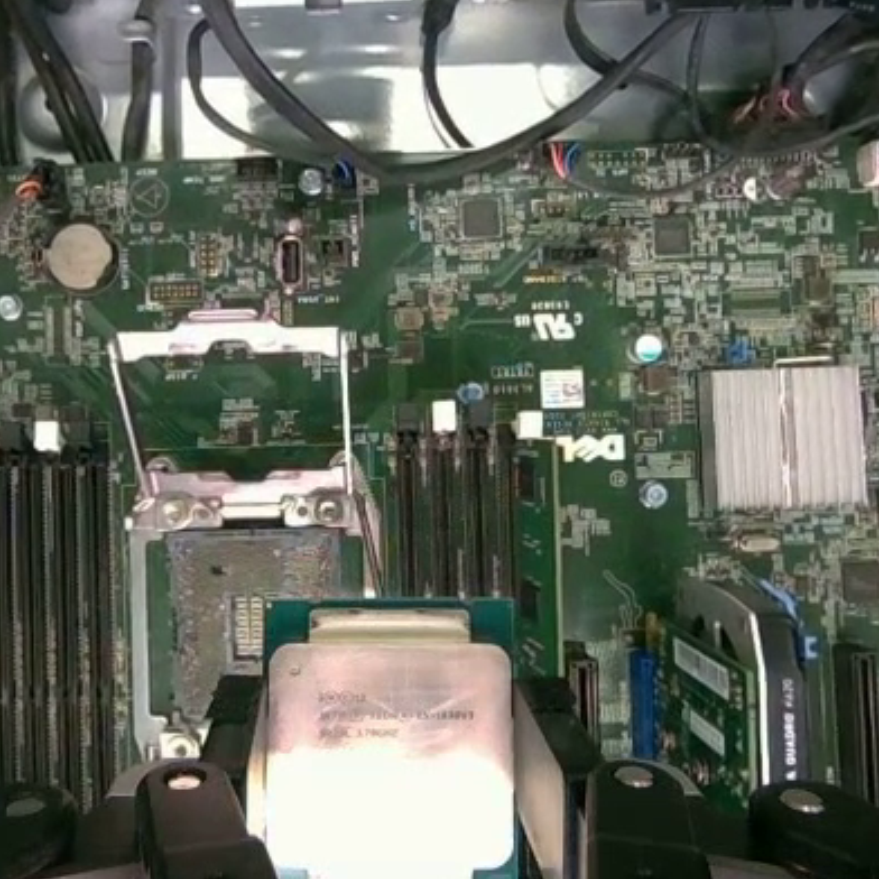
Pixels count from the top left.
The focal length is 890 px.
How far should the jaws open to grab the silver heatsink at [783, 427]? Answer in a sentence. The real-world width of the silver heatsink at [783, 427] is close to 4.6 centimeters.
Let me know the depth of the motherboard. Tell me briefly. The motherboard appears at a camera distance of 26.7 centimeters.
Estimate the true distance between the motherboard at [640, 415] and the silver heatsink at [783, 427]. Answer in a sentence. The vector from the motherboard at [640, 415] to the silver heatsink at [783, 427] has a length of 4.0 centimeters.
